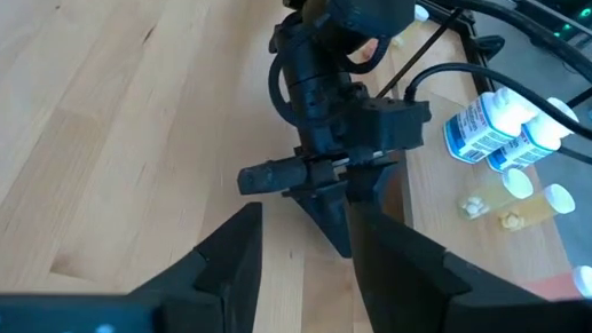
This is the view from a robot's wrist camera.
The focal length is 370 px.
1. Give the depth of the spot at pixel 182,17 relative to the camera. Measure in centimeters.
approximately 40.9 cm
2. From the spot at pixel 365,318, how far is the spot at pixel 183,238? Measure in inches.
approximately 6.5 in
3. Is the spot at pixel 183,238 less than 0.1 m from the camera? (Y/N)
N
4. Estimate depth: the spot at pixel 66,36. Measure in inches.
approximately 12.9 in
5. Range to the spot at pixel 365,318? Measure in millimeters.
approximately 314 mm
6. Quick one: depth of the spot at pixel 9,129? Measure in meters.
approximately 0.262 m
